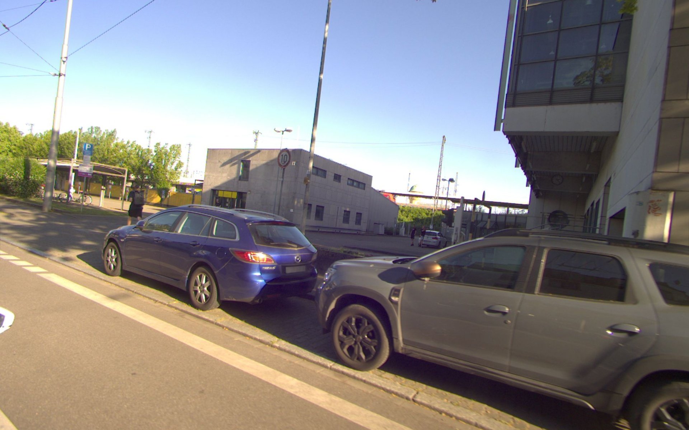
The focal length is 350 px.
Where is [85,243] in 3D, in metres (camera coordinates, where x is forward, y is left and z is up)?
(9.96, 7.34, -0.50)

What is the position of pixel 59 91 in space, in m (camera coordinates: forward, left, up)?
(16.92, 13.70, 6.12)

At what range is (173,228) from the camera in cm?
589

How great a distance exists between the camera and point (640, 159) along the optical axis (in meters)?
8.14

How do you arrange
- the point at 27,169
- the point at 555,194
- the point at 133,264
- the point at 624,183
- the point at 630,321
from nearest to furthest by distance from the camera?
1. the point at 630,321
2. the point at 133,264
3. the point at 624,183
4. the point at 27,169
5. the point at 555,194

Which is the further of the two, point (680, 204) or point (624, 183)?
point (624, 183)

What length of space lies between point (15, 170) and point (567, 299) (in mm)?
28553

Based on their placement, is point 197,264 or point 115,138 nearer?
point 197,264

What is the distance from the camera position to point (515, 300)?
3077 mm

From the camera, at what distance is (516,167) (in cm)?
2146

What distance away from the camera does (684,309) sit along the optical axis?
265cm

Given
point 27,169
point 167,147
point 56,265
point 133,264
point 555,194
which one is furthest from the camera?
point 167,147

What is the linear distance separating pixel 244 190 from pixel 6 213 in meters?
19.1

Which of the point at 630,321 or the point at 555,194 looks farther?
the point at 555,194

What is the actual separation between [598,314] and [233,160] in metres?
34.7

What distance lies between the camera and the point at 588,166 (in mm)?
19442

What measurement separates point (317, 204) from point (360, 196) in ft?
26.1

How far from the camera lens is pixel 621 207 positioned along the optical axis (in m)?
10.1

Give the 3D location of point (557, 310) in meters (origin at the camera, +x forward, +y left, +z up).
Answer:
(2.95, -1.76, -0.69)

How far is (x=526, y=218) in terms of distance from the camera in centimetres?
3371

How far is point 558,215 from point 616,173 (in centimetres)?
2191

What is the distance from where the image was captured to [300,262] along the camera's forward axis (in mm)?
5417

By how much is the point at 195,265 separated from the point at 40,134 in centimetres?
8292
